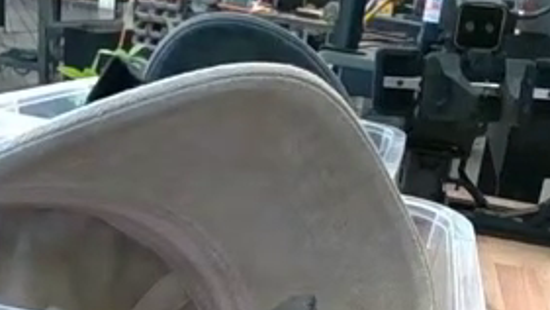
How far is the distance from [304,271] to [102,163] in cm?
6.5

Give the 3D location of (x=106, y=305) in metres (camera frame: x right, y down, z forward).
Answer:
(-0.052, 0.048, 0.210)

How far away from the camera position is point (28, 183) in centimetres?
18.7

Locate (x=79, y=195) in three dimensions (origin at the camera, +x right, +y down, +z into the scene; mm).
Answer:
(-53, 12, 188)

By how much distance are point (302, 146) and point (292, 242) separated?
0.03 meters

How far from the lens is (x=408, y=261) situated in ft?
0.63

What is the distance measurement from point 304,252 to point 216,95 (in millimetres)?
54

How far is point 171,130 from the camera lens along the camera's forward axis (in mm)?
180

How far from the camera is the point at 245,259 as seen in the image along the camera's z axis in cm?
19.4

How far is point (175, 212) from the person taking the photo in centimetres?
19.0

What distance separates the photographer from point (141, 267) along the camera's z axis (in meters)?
0.21

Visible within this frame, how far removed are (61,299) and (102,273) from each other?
1.4 centimetres

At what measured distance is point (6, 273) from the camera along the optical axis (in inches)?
8.11

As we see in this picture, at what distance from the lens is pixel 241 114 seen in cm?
17.8

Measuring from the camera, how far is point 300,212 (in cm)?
18.9

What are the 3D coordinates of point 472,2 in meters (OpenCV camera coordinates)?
(0.175, -0.134, 0.553)
